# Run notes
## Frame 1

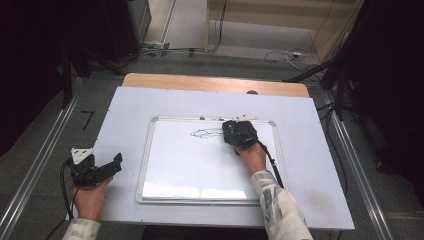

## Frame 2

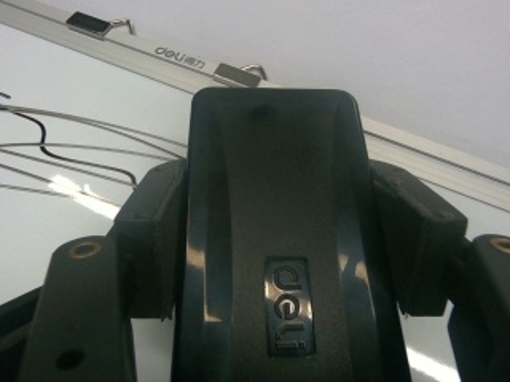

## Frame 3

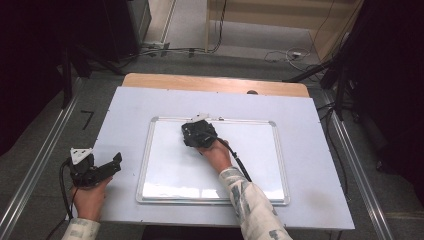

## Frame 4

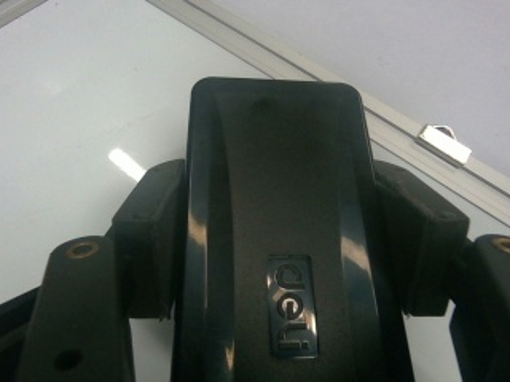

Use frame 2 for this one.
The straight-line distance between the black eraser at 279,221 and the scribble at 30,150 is 0.098m.
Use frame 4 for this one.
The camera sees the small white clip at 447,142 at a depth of 0.127m.
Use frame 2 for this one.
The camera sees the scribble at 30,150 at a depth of 0.123m.
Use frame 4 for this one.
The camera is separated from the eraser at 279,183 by 0.086m.
